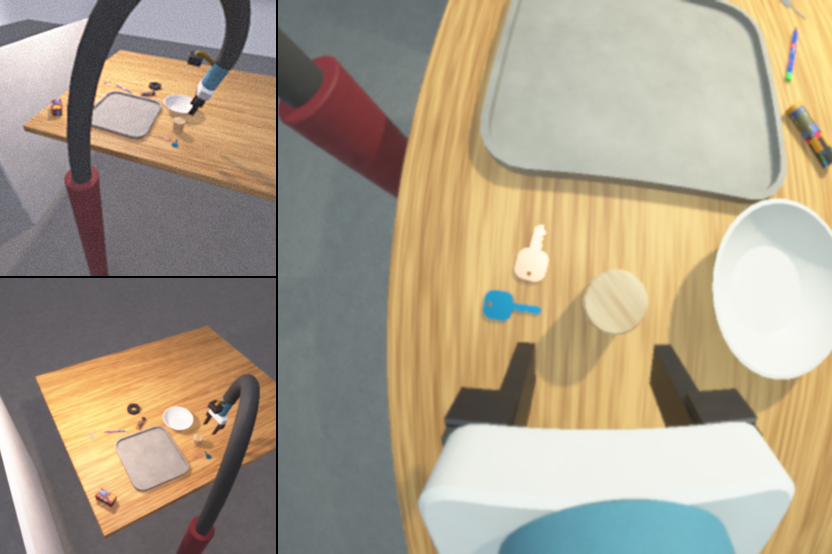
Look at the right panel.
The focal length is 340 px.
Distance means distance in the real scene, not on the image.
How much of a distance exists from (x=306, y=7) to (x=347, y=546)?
9.877ft

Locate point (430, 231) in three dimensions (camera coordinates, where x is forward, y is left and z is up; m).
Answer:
(0.265, 0.102, 0.037)

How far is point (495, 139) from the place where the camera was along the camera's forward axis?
10.48 inches

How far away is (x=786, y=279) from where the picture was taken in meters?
0.251

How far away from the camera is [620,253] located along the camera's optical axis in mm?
260

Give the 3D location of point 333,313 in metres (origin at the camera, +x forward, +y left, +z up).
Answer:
(1.127, 0.853, -0.140)

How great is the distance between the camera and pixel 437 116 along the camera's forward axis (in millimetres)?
273

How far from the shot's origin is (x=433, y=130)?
272 millimetres

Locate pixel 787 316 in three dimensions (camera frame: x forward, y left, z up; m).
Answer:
(0.248, -0.201, -0.035)

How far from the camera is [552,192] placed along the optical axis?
265mm

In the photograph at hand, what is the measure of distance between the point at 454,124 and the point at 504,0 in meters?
0.167

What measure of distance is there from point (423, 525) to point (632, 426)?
21.8 centimetres

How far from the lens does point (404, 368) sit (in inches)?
10.12

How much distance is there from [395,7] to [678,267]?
1.914 meters

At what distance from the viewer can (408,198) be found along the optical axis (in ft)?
0.878

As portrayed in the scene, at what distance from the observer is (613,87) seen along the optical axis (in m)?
0.268

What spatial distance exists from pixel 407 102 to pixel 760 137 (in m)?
1.351

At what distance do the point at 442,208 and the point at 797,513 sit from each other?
46.1 centimetres
